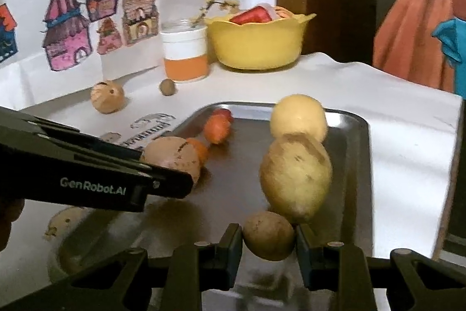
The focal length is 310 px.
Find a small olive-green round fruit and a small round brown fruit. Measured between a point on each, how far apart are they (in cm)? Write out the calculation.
Small olive-green round fruit: at (268, 235), depth ≈ 13.6 cm
Small round brown fruit: at (108, 97), depth ≈ 39.6 cm
Gap across the image ≈ 26.1 cm
Depth gap = 39.6 - 13.6 = 26.0 cm
Straight-line distance = sqrt(gap across the image^2 + depth gap^2) = sqrt(26.1^2 + 26.0^2) = 36.8 cm
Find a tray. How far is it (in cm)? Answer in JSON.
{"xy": [227, 194], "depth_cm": 25.0}
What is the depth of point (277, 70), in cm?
57.4
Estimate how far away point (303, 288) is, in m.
0.164
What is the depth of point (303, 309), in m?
0.151
